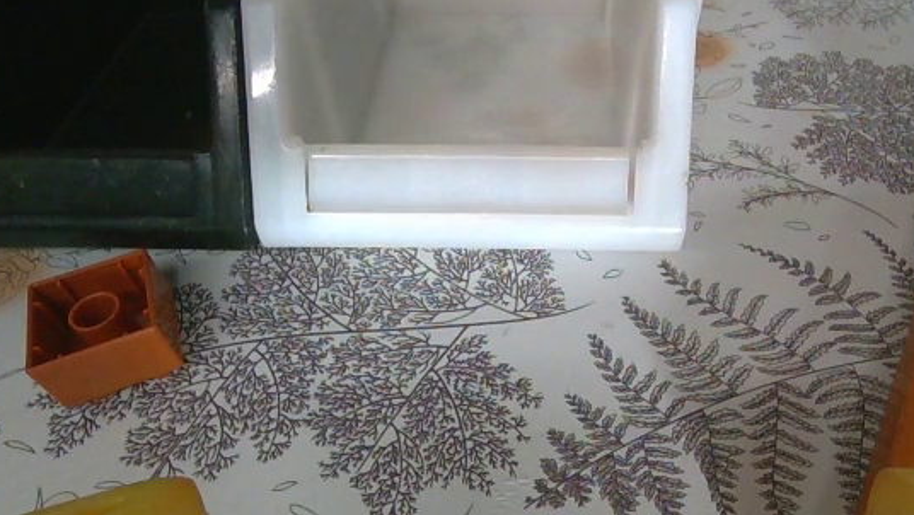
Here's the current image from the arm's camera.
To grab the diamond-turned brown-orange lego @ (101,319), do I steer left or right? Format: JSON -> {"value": "left"}
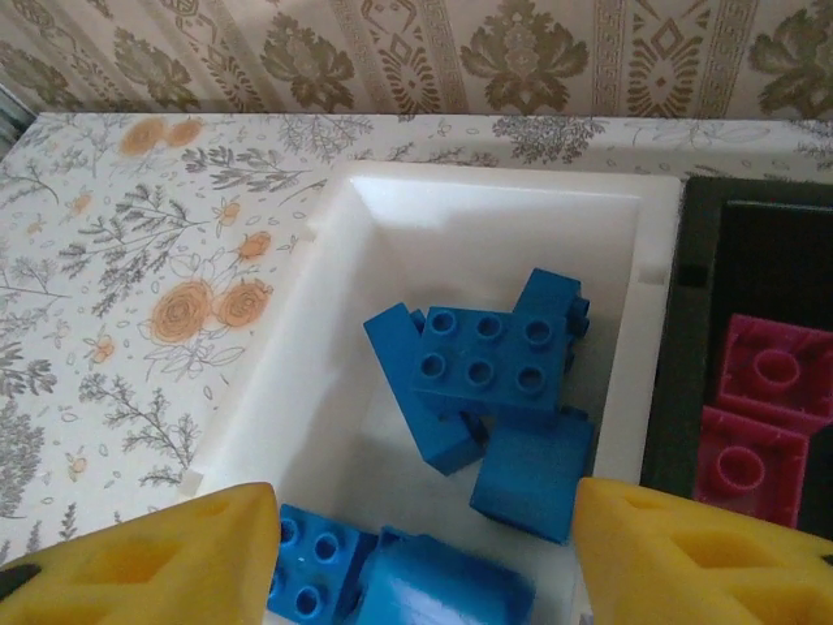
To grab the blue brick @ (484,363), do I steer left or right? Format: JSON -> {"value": "right"}
